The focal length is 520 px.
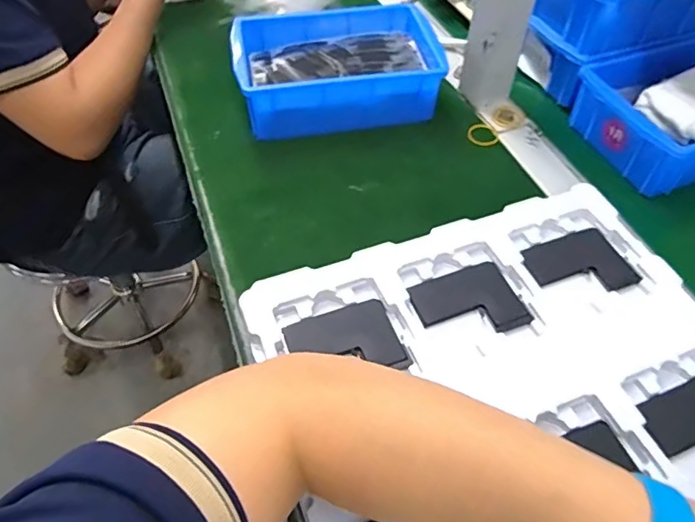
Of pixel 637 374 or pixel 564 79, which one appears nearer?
pixel 637 374

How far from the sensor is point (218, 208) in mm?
462

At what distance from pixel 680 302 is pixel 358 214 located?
0.262 meters

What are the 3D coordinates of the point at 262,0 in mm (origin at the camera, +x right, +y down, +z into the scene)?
(-117, -358, 712)

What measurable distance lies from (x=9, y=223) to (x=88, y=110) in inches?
12.03

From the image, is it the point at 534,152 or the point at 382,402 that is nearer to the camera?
the point at 382,402

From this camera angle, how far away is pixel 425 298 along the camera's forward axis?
39.6 centimetres

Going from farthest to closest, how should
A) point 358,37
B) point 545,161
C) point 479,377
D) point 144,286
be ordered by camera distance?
1. point 144,286
2. point 358,37
3. point 545,161
4. point 479,377

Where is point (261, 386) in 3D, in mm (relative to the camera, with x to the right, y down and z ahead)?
(-41, 60, 249)

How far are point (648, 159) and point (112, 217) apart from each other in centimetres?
69.6

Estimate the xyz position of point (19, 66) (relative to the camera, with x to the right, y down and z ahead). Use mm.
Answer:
(-334, -198, 528)

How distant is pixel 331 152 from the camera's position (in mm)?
514

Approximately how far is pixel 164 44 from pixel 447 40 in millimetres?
351

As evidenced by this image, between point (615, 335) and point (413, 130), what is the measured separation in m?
0.277

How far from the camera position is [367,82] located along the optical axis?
49.5cm

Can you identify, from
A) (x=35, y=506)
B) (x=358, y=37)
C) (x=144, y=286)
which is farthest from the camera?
(x=144, y=286)

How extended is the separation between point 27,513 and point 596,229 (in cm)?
43.3

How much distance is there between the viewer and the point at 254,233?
446 millimetres

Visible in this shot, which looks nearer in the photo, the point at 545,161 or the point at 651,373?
the point at 651,373

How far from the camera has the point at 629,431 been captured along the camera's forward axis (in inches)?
12.99

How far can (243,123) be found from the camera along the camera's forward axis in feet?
1.772

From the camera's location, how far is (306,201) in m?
0.472

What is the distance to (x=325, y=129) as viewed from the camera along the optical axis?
0.526 meters
